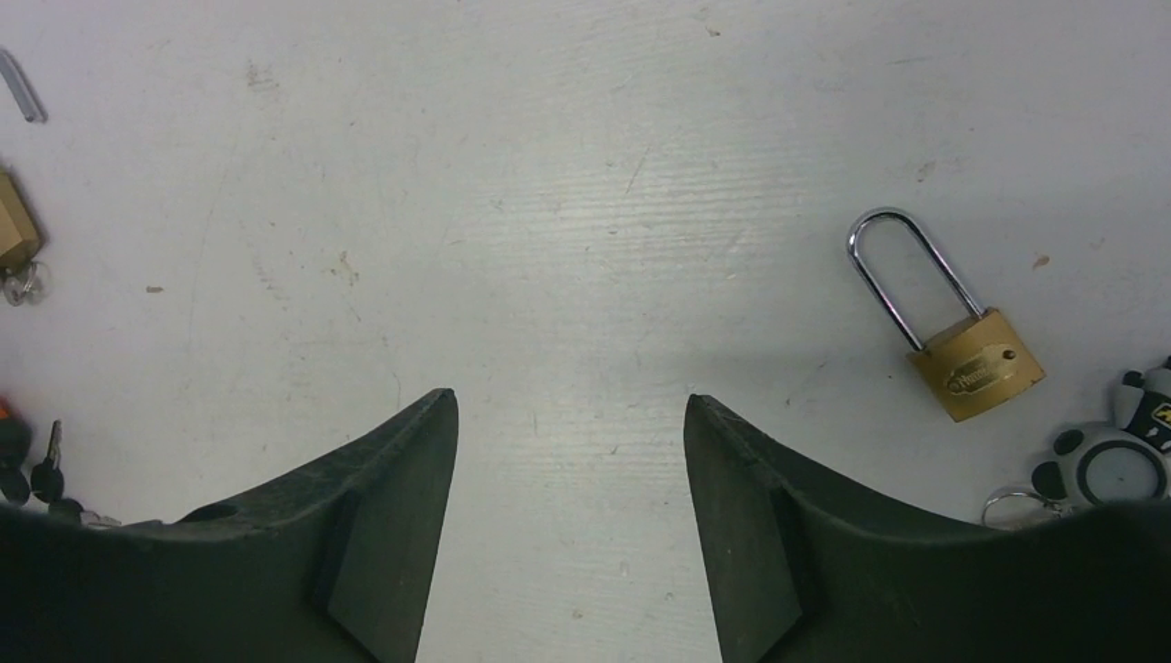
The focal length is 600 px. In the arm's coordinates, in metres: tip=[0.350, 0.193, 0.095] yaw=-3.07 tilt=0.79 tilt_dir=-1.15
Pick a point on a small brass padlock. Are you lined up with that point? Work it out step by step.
Small brass padlock: at (978, 366)
Where the gripper would land if lowered vertically: (649, 345)
Error right in the image ~ 0.110 m
Error up in the image ~ 0.001 m
Image right, in the arm's axes = (cos(yaw), sin(yaw)) = (cos(-3.07), sin(-3.07)) = (-0.997, -0.072)
Image up, in the arm's axes = (-sin(yaw), cos(yaw)) = (0.072, -0.997)
Move = error right * image right + error up * image up = 0.110 * (-0.997, -0.072) + 0.001 * (0.072, -0.997) = (-0.110, -0.009) m
New position = tip + move = (0.350, 0.193) + (-0.110, -0.009) = (0.240, 0.184) m
Distance to move = sqrt((-0.110)**2 + (-0.009)**2) = 0.110 m
Lined up (within 0.02 m)? 0.110 >= 0.02, so no
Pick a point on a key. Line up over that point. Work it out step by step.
Key: at (46, 479)
Where the gripper would land if lowered vertically: (649, 345)
Error right in the image ~ -0.373 m
Error up in the image ~ -0.104 m
Image right, in the arm's axes = (cos(yaw), sin(yaw)) = (cos(-3.07), sin(-3.07)) = (-0.997, -0.072)
Image up, in the arm's axes = (-sin(yaw), cos(yaw)) = (0.072, -0.997)
Move = error right * image right + error up * image up = -0.373 * (-0.997, -0.072) + (-0.104) * (0.072, -0.997) = (0.364, 0.131) m
New position = tip + move = (0.350, 0.193) + (0.364, 0.131) = (0.714, 0.324) m
Distance to move = sqrt(0.364**2 + 0.131**2) = 0.387 m
Lined up to begin with (within 0.02 m)? 0.387 >= 0.02, so no
